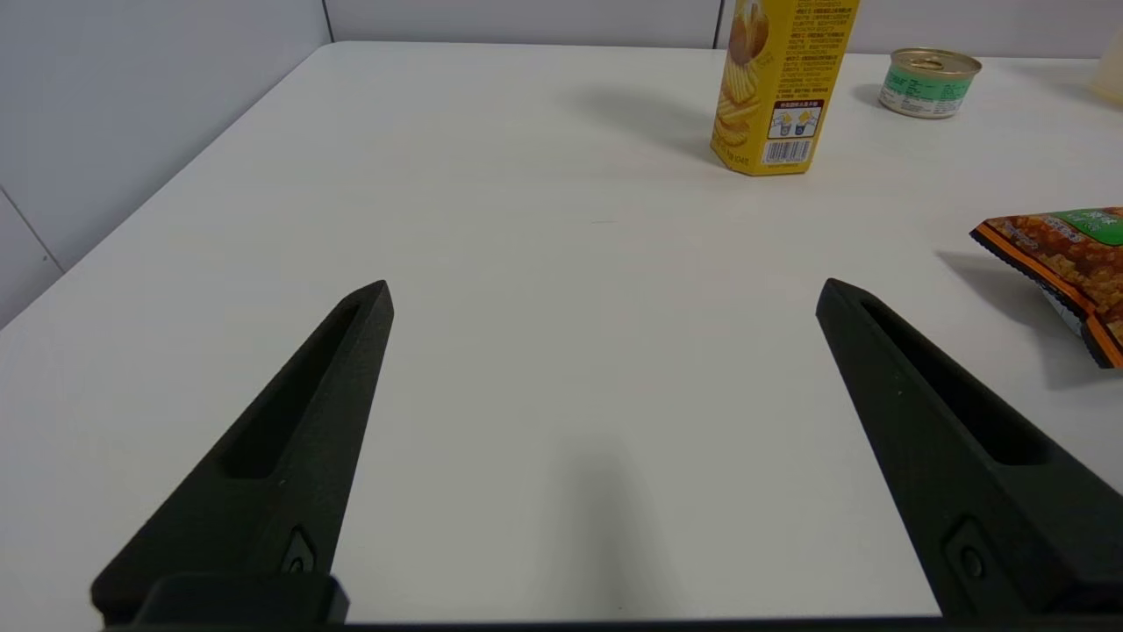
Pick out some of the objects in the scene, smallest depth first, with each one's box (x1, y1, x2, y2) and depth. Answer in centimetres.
orange snack bag: [971, 206, 1123, 368], 25.5 cm
yellow box: [711, 0, 859, 176], 33.0 cm
green tin can: [879, 47, 982, 118], 44.7 cm

